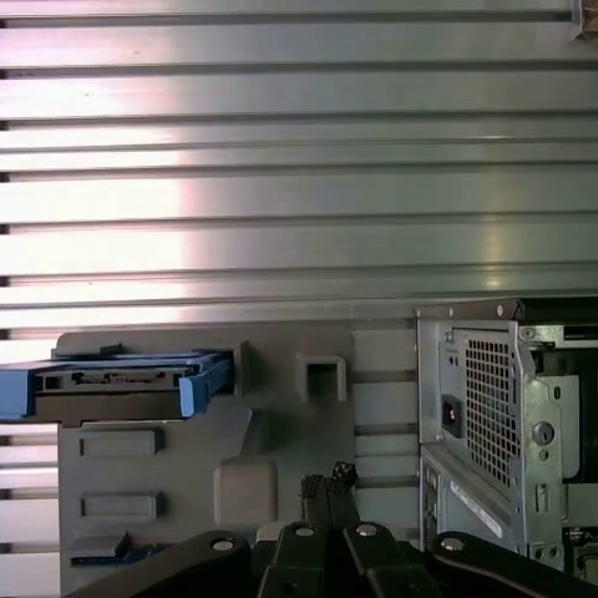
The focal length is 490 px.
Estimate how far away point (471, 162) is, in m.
0.378
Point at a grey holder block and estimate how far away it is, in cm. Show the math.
Location: (126, 507)
Edge pixels: (80, 508), (160, 508)
Apparent span = 160 - 80 = 80 px
Actual span ≈ 5.8 cm
Distance from the camera = focal length * actual span / apparent span = 490 * 5.8 / 80 = 35.5 cm
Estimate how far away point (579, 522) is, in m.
0.214
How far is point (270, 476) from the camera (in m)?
0.226
